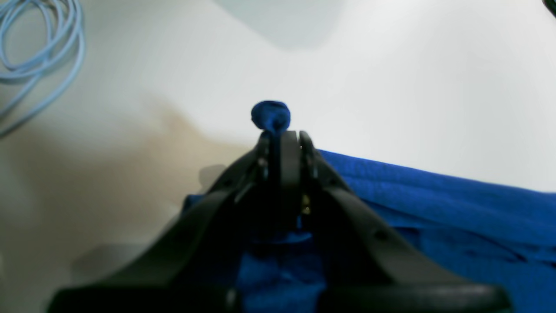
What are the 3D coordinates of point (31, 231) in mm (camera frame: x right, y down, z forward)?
(-180, 51, 165)

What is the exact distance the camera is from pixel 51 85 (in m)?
0.188

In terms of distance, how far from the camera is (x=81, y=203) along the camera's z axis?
0.567ft

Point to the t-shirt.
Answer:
[434, 195]

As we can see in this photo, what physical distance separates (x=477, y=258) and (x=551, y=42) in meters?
0.259

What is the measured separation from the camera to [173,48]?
0.208 m

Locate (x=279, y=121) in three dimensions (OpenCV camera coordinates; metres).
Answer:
(-0.002, -0.019, 0.119)

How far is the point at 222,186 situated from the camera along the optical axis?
0.283 feet

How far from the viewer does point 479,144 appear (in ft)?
0.689

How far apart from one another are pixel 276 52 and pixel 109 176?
17.3 centimetres

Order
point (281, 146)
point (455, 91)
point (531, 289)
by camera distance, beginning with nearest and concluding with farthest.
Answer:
point (281, 146), point (531, 289), point (455, 91)

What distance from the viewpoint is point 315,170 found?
0.305 feet

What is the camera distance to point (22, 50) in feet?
0.628

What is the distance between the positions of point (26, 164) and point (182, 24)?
0.167 meters

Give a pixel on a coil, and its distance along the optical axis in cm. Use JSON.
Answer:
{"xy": [39, 44], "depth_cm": 19.4}

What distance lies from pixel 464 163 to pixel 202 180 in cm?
22.3

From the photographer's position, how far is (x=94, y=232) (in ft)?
0.557

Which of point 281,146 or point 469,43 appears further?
point 469,43

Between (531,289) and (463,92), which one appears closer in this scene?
(531,289)
